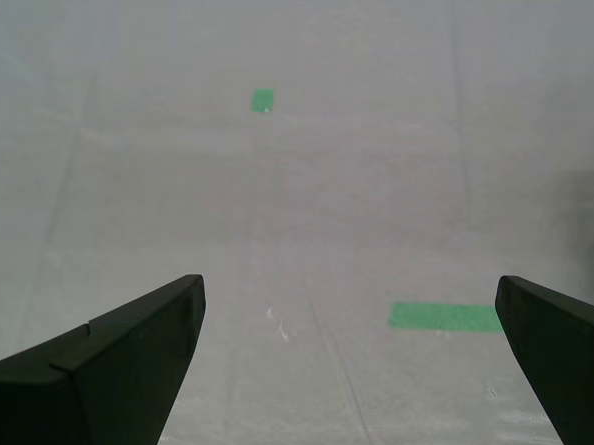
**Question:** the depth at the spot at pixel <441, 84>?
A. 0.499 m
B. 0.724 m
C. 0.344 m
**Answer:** C

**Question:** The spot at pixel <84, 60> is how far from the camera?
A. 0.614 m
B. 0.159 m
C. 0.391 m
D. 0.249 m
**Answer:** C

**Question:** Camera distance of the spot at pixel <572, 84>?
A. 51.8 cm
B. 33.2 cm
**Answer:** B

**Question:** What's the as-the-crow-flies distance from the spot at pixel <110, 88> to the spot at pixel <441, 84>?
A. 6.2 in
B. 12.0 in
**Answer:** B

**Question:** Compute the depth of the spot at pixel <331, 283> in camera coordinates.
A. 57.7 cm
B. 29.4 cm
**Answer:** B

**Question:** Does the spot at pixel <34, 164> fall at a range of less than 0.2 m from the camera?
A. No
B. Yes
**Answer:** A

